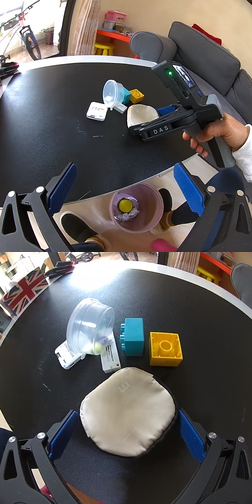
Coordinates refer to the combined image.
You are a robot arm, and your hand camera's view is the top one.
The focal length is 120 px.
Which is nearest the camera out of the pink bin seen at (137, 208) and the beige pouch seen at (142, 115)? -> The beige pouch is the nearer one.
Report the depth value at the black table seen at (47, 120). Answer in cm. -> 20.7 centimetres, roughly.
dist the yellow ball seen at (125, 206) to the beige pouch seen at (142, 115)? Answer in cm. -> My estimate is 48.3 centimetres.
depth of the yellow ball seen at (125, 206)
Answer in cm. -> The yellow ball seen at (125, 206) sits about 49.7 centimetres away.
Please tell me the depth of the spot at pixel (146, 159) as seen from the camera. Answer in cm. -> 21.7 centimetres or so.
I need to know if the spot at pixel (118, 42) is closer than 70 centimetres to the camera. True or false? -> False
